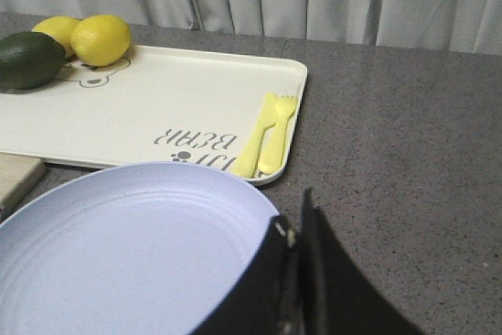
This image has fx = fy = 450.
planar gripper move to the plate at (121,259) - 0.14m left / 0.15m down
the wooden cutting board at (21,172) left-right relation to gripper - Left
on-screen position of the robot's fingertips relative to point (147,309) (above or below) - Above
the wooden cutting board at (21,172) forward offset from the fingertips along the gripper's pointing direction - 0.27m
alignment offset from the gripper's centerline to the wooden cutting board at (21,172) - 0.25m left / 0.11m down
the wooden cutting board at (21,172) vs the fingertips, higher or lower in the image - Higher
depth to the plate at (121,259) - 0.35m
